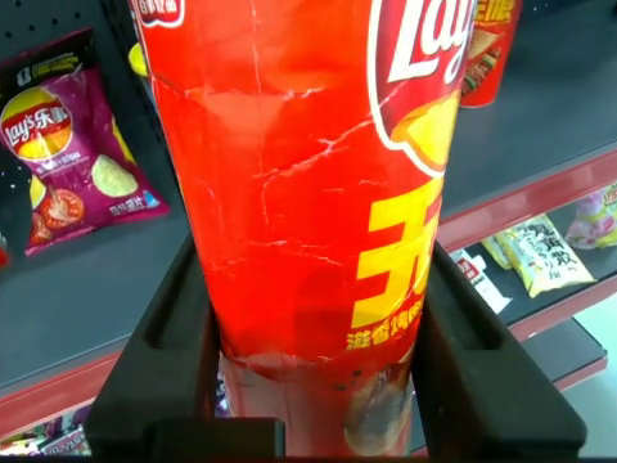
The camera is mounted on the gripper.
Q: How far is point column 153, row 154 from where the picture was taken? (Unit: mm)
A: 580 mm
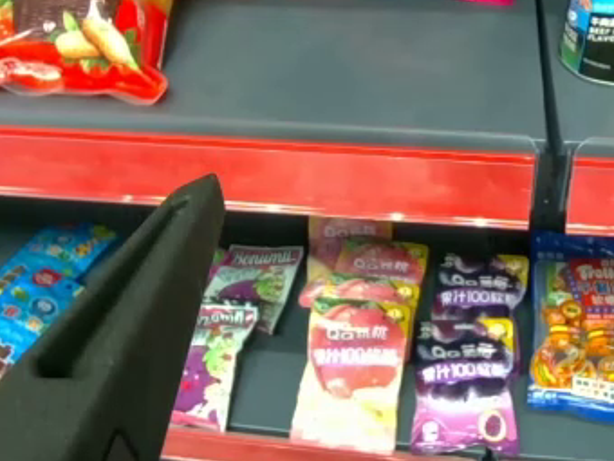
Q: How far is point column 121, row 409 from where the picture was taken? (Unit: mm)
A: 88 mm
